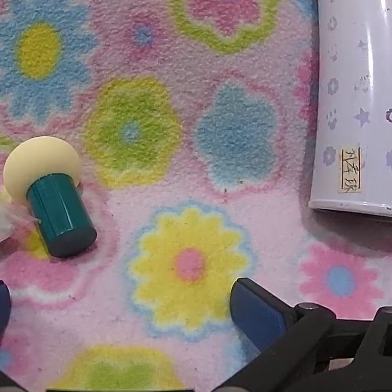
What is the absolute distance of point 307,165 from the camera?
0.657 ft

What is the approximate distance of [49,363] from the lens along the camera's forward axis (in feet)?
0.390

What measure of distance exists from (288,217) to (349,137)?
0.169 ft

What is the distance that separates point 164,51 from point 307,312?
0.144 m

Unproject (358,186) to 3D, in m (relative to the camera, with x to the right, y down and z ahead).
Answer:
(0.070, -0.004, 0.154)

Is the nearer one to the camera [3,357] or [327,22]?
[3,357]

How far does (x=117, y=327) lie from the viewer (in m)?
0.136

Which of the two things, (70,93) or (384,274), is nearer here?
(384,274)

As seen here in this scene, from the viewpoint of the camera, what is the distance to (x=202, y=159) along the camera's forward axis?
7.79 inches

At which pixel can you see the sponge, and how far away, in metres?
[51,195], 0.156 metres

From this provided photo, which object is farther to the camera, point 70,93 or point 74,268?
point 70,93

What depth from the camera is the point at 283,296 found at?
0.152 m

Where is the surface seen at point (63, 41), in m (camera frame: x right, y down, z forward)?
(-0.066, -0.081, 0.179)

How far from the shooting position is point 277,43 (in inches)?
7.49

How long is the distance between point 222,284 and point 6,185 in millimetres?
108

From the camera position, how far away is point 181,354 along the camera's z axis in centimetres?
12.9

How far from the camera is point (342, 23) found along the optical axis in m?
0.168

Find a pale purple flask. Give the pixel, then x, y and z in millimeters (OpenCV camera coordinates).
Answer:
(368,78), at (80, -52, 156)

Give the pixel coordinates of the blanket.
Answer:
[164,12]

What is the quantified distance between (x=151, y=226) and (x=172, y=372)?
0.074 m
